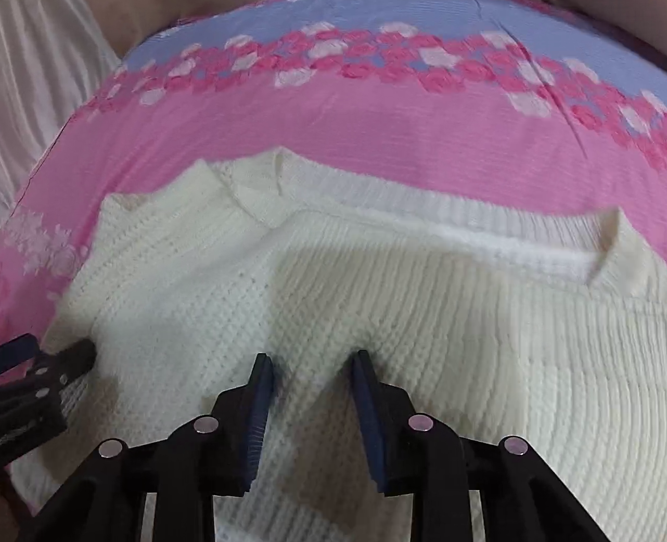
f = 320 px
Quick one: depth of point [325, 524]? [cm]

9 cm

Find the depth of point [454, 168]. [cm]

17 cm

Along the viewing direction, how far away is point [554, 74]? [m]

0.20 m

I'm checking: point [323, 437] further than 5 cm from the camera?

yes

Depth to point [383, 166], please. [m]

0.18 m

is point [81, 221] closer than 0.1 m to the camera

no

